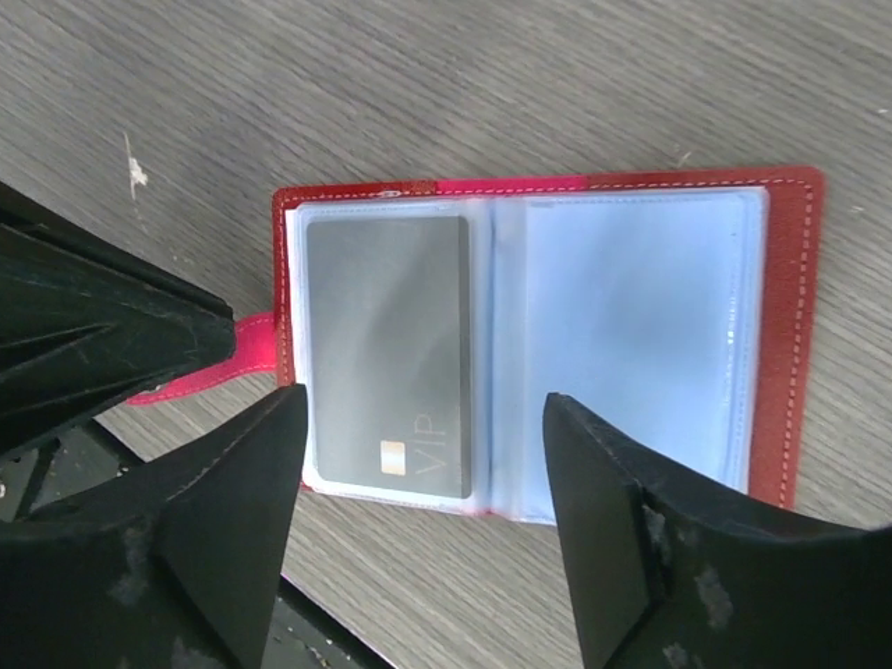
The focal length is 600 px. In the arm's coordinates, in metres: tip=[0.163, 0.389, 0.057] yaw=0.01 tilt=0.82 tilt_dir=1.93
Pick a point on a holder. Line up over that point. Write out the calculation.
Holder: pixel (800, 321)
Where the gripper would land: (462, 378)
Offset right in the image ≈ 0.090 m
Offset up in the image ≈ 0.021 m
Image right, in the arm's axes = (cos(yaw), sin(yaw)) = (cos(0.01), sin(0.01)) = (1.000, 0.010)
Image up, in the arm's axes = (-sin(yaw), cos(yaw)) = (-0.010, 1.000)
Move = offset right * image right + offset up * image up = 0.090 * (1.000, 0.010) + 0.021 * (-0.010, 1.000) = (0.090, 0.022) m
New position = tip + move = (0.163, 0.389) + (0.090, 0.022) = (0.253, 0.411) m
Length of the move = sqrt(0.090^2 + 0.022^2) = 0.093 m
Lined up to begin with (within 0.02 m)? 0.093 >= 0.02, so no
